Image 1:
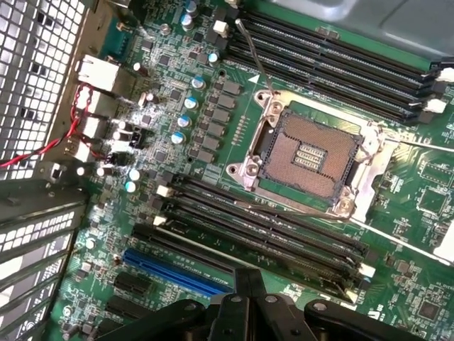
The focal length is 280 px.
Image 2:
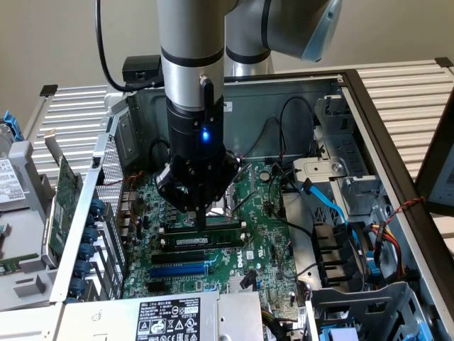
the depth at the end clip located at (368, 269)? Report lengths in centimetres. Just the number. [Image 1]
18
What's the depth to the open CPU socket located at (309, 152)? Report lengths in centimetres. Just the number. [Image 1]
20
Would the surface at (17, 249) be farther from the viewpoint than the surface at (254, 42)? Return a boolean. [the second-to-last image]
false
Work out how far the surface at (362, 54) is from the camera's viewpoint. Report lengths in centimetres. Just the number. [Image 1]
19
